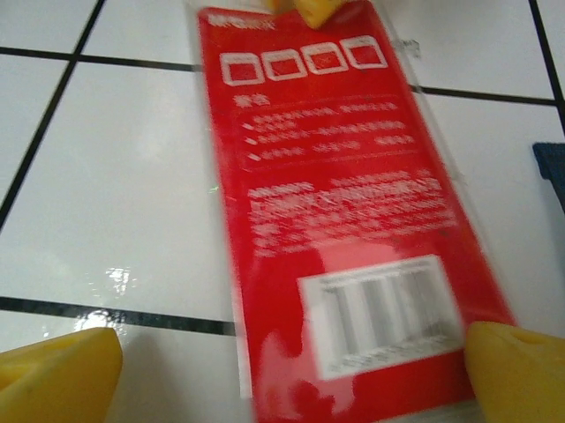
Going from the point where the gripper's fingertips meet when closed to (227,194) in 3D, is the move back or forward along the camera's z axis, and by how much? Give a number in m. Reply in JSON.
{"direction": "forward", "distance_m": 0.022}

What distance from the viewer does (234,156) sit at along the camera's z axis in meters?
0.120

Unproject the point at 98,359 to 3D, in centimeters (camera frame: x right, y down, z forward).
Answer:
(-4.4, 3.5, 8.4)

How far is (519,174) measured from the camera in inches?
4.97

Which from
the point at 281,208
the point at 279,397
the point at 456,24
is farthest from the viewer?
the point at 456,24

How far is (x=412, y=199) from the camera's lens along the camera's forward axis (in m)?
0.115

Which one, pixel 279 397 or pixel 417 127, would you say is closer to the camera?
pixel 279 397

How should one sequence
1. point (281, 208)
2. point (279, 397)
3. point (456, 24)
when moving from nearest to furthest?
point (279, 397) → point (281, 208) → point (456, 24)

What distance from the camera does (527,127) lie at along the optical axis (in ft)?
0.442

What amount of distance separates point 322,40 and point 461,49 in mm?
62

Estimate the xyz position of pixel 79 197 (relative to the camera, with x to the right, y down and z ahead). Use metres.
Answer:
(-0.070, -0.006, 0.119)

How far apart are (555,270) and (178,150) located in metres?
0.134

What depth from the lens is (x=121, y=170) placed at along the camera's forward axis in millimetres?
123

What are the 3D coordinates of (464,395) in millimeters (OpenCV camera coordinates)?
(50, 49, 94)

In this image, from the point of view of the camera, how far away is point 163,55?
14.5 cm

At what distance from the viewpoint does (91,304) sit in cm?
10.5

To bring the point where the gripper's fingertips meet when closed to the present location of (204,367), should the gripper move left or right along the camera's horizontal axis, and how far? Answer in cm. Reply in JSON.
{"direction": "left", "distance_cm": 2.4}

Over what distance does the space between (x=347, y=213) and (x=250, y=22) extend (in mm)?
94

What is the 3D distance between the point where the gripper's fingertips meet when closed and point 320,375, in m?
0.012

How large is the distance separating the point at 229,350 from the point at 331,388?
30mm

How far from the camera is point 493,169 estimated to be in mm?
127

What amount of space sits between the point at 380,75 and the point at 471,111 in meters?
0.039

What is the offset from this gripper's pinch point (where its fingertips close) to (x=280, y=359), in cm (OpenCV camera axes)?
(-0.3, 0.5, 0.2)

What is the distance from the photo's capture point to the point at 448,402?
9.3 centimetres

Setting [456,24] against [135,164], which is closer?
[135,164]

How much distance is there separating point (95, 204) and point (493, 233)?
13.5 cm

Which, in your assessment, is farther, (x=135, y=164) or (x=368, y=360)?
(x=135, y=164)
